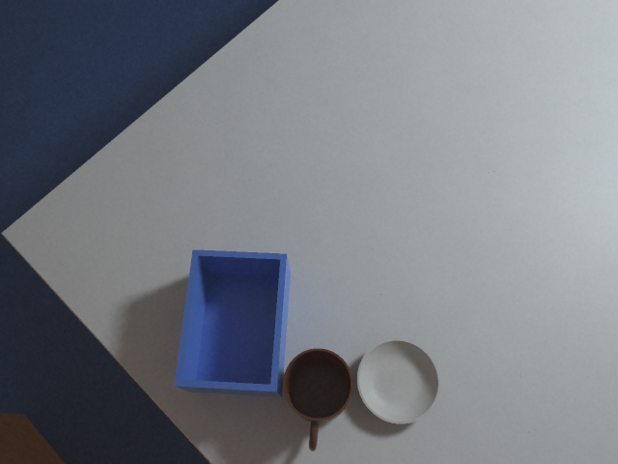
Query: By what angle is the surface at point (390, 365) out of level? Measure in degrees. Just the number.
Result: 1
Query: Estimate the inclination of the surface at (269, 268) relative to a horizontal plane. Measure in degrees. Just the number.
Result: 90
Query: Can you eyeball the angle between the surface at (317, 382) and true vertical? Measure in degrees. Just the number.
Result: 90
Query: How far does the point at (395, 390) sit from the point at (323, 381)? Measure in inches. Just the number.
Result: 4.1
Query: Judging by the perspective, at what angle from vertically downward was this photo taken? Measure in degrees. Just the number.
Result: 21
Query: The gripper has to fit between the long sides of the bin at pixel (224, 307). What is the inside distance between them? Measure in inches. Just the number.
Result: 4.5
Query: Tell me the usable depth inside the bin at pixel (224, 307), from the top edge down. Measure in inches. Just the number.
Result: 3.2
